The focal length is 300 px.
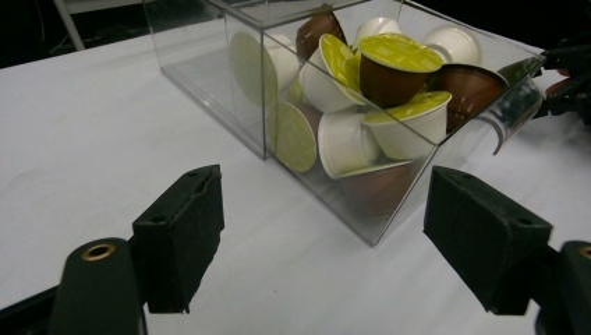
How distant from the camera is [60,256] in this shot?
7.75 inches

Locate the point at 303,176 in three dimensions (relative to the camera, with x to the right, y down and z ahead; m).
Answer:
(0.007, 0.008, 0.287)

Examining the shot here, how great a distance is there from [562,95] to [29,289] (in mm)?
522

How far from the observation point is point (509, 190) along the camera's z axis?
308 mm

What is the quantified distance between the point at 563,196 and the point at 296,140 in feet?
0.93

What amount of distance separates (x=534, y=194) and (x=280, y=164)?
10.27 inches

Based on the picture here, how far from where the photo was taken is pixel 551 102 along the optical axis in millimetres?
354

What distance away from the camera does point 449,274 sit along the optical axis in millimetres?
244

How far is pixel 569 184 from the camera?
12.63 inches

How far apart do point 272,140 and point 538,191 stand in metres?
0.28

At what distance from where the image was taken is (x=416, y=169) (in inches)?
7.55

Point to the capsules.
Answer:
(379, 77)

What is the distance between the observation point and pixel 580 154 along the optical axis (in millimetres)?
359

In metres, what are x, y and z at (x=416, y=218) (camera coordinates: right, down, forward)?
(0.110, 0.046, 0.276)

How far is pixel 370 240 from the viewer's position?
250mm
